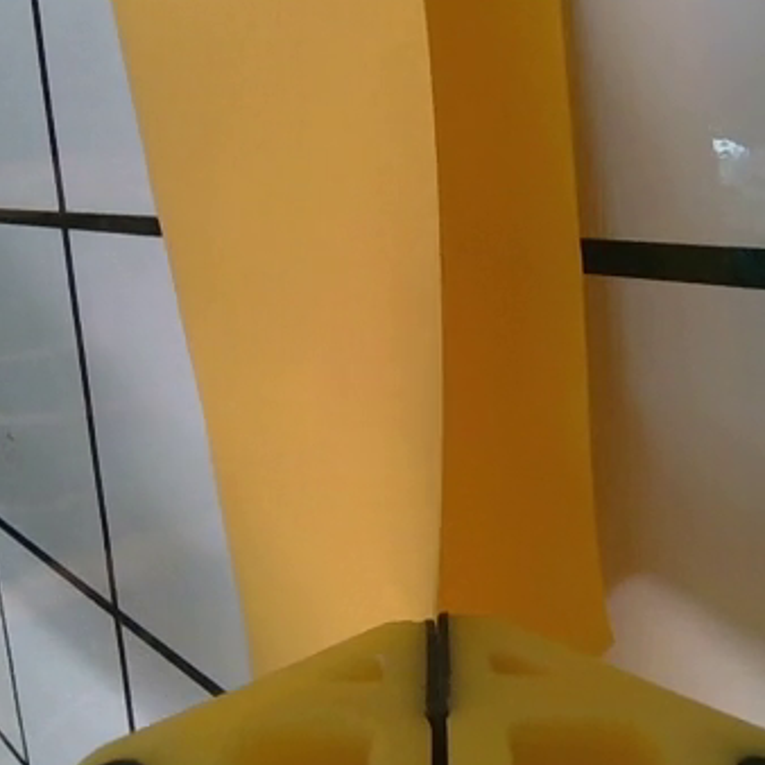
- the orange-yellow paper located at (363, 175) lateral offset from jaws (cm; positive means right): -1
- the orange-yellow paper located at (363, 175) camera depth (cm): 12
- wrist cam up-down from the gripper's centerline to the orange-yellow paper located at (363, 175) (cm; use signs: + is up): +4
